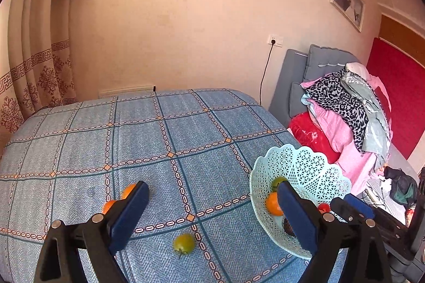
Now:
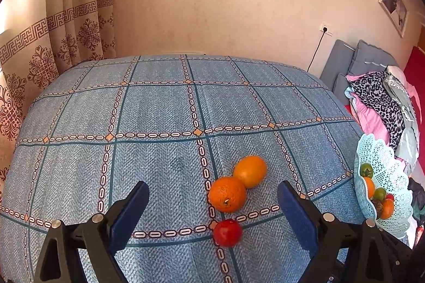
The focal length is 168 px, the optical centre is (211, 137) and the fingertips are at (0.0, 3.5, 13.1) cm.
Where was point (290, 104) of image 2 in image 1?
[198, 130]
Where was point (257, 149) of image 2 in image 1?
[151, 177]
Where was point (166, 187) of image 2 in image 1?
[83, 208]
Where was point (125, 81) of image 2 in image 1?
[66, 129]
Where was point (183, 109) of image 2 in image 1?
[100, 149]
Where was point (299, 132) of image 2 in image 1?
[200, 156]
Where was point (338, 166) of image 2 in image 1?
[245, 184]
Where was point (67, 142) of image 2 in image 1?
[28, 178]
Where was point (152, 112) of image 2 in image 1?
[79, 154]
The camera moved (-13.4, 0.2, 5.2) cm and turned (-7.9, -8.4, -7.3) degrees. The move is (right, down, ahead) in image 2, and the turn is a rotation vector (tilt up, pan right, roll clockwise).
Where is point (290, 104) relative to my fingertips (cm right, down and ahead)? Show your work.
Same point in image 1: (198, 130)
Lens distortion: too large to triangulate
Depth ≈ 31.8 cm
Right of the camera ≈ 16.3 cm
Down from the camera ≈ -6.9 cm
From the fingertips = (right, down, depth) − fingertips = (16.3, -6.9, 31.8) − (0.0, 3.5, 13.1) = (16.3, -10.4, 18.7) cm
Would the fingertips close on that exact spot? no
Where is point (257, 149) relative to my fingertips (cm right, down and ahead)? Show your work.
Same point in image 1: (151, 177)
Lens distortion: too large to triangulate
Depth ≈ 23.5 cm
Right of the camera = (x − centre x) × depth / focal length = (257 − 211) × 23.5 / 168 = 6.4 cm
Down from the camera = (y − centre y) × depth / focal length = (149 − 137) × 23.5 / 168 = 1.7 cm
From the fingertips = (right, down, depth) − fingertips = (6.4, 1.7, 23.5) − (0.0, 3.5, 13.1) = (6.4, -1.8, 10.4) cm
Would the fingertips close on that exact spot? no
